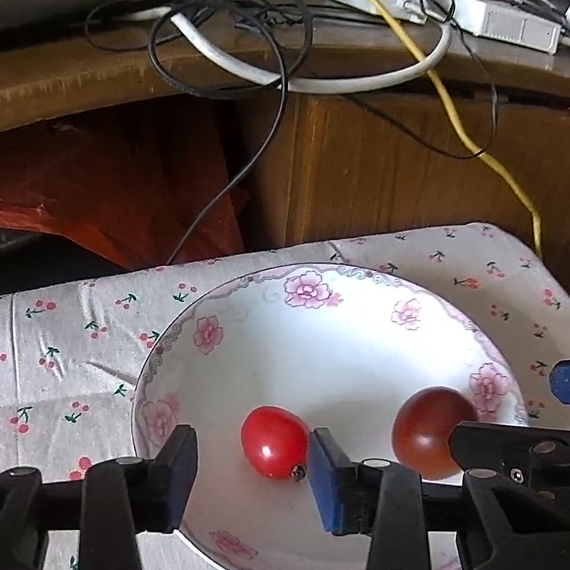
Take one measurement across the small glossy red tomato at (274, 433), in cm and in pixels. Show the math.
Real span ≈ 3.1 cm
Edges: (270, 478), (277, 407)
Span in the image = sqrt((277 - 270)^2 + (478 - 407)^2) = 71 px
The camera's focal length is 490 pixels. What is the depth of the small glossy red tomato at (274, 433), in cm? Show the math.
Distance = focal length * real span / span in the image = 490 * 3.1 / 71 = 21.4 cm
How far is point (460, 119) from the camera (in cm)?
28.2
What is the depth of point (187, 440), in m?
0.130
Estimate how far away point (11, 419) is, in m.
0.233
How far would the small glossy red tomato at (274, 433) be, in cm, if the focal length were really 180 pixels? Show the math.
Distance = focal length * real span / span in the image = 180 * 3.1 / 71 = 7.9 cm
